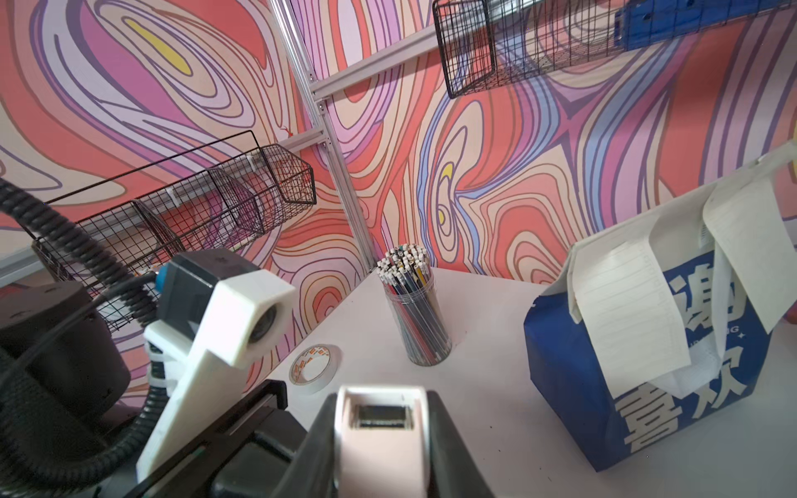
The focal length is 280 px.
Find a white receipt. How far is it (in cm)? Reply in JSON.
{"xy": [624, 296], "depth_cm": 22.9}
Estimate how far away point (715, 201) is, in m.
0.221
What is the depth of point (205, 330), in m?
0.112
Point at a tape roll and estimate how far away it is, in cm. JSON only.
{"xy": [314, 367], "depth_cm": 56.3}
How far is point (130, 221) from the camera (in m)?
0.443
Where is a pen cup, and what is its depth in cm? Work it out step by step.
Position in the image: (416, 308)
Edges: (399, 327), (440, 316)
Apparent size = √((440 - 399)² + (327 - 316)²) = 42 px
Physical size ≈ 7.0 cm
Distance from the camera = focal length · physical size / apparent size = 280 · 7.0 / 42 = 46.7 cm
